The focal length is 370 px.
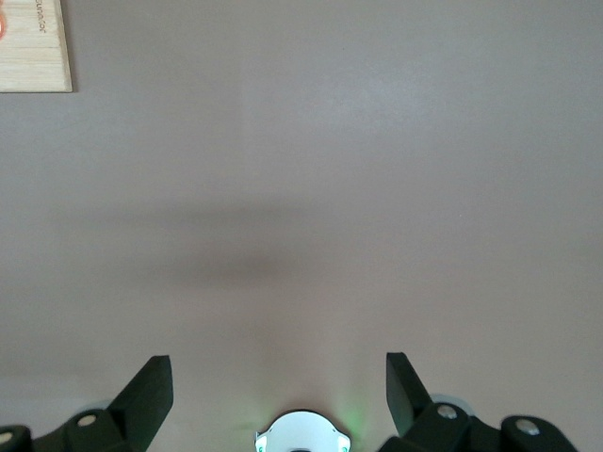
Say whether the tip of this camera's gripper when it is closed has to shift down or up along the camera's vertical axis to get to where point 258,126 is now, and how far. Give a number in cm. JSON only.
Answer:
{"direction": "up", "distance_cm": 22.5}

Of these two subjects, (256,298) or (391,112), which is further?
(256,298)

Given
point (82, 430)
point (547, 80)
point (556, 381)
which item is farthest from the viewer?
point (556, 381)

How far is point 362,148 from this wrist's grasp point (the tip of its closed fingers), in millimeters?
488

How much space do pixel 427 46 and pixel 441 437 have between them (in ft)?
1.96

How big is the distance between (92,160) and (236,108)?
264 millimetres

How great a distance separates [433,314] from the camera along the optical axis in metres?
0.67

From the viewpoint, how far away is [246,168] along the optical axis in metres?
0.61

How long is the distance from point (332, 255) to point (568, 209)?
16.14 inches

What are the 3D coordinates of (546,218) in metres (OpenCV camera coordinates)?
(0.417, -0.015, 0.620)

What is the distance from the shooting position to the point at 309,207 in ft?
2.05

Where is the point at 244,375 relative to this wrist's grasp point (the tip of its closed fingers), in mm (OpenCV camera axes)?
(-105, 228, 542)

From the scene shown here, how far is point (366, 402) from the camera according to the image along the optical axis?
714mm

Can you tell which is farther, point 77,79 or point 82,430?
point 77,79

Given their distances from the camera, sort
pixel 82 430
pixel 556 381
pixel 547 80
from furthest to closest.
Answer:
pixel 556 381 > pixel 547 80 > pixel 82 430

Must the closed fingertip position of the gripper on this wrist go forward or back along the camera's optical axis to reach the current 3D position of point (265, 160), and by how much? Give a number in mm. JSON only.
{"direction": "forward", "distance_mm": 445}

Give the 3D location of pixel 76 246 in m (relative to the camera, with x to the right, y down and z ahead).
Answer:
(-0.410, 0.034, 0.652)

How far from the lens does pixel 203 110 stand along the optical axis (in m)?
0.59

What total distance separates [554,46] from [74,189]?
815 mm

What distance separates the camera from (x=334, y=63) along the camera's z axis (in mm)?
571

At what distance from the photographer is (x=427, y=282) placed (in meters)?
0.65

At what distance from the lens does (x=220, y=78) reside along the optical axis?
1.904 feet

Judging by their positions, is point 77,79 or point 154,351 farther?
point 154,351

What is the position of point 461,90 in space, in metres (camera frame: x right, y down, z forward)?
(0.250, -0.217, 0.575)

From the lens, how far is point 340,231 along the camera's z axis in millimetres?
634

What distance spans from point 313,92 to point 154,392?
53.2 centimetres

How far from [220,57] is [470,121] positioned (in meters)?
0.41
